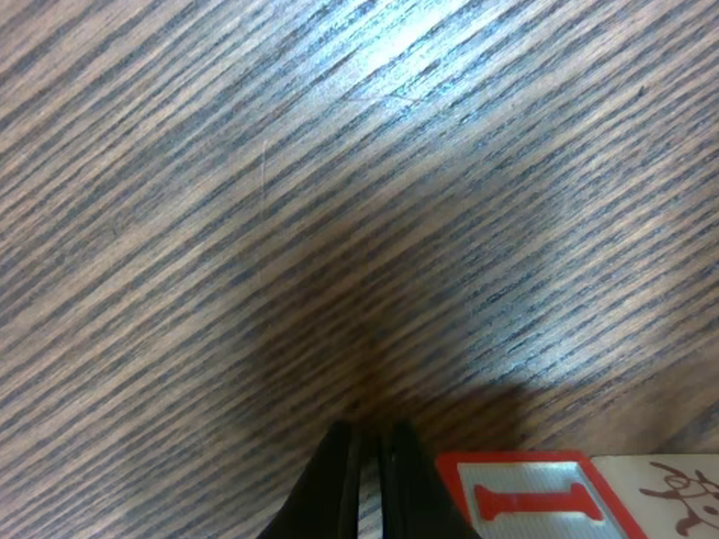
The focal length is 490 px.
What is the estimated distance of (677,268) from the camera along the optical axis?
8.7cm

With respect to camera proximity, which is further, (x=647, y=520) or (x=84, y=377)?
(x=84, y=377)

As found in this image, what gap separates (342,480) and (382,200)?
0.153 ft

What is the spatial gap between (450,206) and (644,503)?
59mm

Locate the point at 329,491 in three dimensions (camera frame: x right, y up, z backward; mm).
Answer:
(-4, -30, -66)

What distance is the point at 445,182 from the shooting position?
87mm

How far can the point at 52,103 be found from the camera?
89mm

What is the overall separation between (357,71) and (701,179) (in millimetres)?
63

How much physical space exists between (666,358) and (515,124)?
0.05 m

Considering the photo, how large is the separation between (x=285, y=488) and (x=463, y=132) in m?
0.08

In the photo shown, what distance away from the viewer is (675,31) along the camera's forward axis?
0.08m

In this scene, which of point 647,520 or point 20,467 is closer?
point 647,520

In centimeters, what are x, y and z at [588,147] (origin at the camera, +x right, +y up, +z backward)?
(4.0, 2.1, -8.4)

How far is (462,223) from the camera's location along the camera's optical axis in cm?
8.8

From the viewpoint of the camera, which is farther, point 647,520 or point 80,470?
point 80,470

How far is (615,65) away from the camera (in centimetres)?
8.2

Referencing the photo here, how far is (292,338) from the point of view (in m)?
0.09

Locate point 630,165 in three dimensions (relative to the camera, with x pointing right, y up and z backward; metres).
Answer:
(0.047, 0.018, -0.084)

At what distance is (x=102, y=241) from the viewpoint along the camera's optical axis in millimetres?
93

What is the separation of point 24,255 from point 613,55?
112 mm

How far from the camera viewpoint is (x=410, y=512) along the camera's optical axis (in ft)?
0.20
